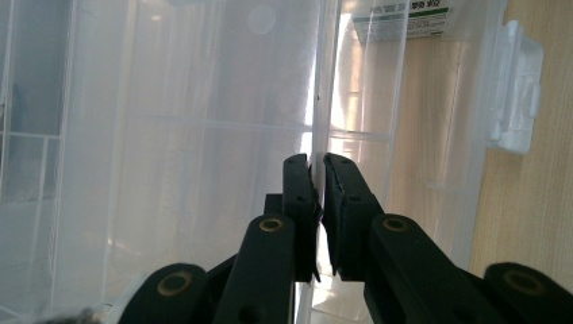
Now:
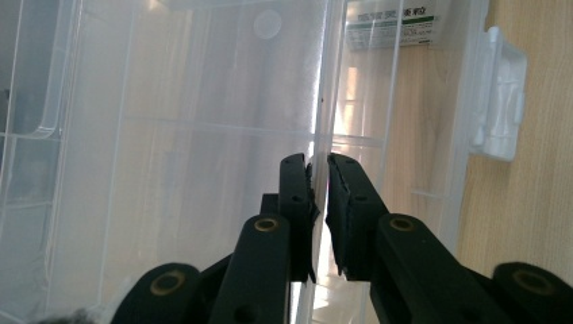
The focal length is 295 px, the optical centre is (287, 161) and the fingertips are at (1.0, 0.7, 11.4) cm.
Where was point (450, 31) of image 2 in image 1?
[464, 23]
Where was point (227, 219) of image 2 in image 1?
[239, 215]
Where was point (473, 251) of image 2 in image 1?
[484, 242]
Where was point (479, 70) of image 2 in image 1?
[496, 65]
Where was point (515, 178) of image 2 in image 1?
[528, 170]
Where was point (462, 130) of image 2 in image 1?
[479, 125]
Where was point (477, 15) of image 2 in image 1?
[496, 9]
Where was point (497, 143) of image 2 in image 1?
[512, 137]
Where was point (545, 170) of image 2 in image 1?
[558, 162]
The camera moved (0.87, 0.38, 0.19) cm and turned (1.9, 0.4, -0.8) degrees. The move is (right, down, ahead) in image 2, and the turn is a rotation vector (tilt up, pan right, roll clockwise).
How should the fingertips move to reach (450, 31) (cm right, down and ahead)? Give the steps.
Match in image 1: (464, 23)
Lens distortion: small
Without the rotation = (464, 23) rotated by (-1.9, -0.4, 0.8) degrees = (460, 38)
Shift in x = 460 - 450 = 10 px
Pixels from centre = 460 - 287 = 173 px
Depth = (focal length * move right - pixels from centre * move ahead) / shift = (295 * 0.87 - 173 * 0.19) / 10 = (256.65 - 32.87) / 10 = 223.78 / 10 = 22.4 cm
Right of the camera ~ 12.6 cm
Down from the camera ~ -10.0 cm
From the fingertips = (right, down, depth) - fingertips = (12.6, -10.0, 22.4) - (1.0, 0.7, 11.4) = (11.6, -10.7, 11.0) cm
Is that point where the fingertips would close? no
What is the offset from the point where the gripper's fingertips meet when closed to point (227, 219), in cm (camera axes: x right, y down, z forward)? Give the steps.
Match in image 1: (239, 215)
Lens distortion: small
Without the rotation = (239, 215) rotated by (-1.9, -0.4, 0.8) degrees = (236, 225)
Shift in x = 236 - 227 = 9 px, too small to triangulate
Depth ~ 19.2 cm
Right of the camera = (x - centre x) * depth / focal length = (227 - 287) * 19.2 / 295 = -3.9 cm
Down from the camera = (y - centre y) * depth / focal length = (219 - 161) * 19.2 / 295 = 3.8 cm
From the fingertips = (right, down, depth) - fingertips = (-3.9, 3.8, 19.2) - (1.0, 0.7, 11.4) = (-4.9, 3.1, 7.8) cm
Is that point where the fingertips would close? no
